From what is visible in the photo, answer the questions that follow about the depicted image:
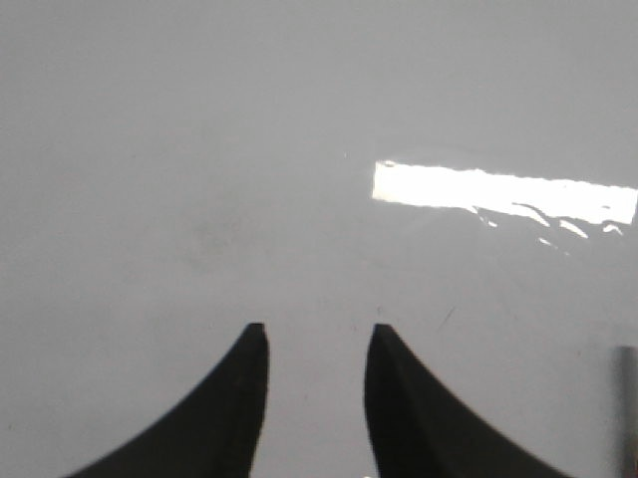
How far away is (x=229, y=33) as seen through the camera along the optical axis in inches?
12.52

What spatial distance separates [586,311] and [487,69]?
6.20 inches

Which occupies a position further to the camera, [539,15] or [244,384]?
[539,15]

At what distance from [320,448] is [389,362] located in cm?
17.7

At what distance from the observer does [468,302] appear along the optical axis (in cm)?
27.1

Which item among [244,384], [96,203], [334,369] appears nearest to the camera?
[244,384]

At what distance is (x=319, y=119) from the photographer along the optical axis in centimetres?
30.2

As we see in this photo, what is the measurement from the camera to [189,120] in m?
0.30

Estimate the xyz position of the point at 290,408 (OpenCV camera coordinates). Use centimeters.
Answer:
(-1.5, 9.7, 25.2)

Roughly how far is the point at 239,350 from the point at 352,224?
190 mm

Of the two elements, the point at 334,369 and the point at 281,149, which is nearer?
the point at 334,369

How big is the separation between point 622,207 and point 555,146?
51 mm

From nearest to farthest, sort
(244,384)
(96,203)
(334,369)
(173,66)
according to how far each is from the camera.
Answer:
(244,384)
(334,369)
(96,203)
(173,66)

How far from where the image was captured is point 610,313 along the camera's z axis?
0.27 m

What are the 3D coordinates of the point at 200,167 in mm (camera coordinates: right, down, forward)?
(-70, -30, 291)

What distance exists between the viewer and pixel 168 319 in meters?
0.27

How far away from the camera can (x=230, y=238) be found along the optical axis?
0.914 feet

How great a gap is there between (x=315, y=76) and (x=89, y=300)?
18.6cm

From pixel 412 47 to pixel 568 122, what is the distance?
108 millimetres

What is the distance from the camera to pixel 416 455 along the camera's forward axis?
2.78 inches

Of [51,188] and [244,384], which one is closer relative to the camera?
[244,384]

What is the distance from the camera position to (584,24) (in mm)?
327

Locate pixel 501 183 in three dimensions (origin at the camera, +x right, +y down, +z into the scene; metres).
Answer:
(0.108, -0.021, 0.293)
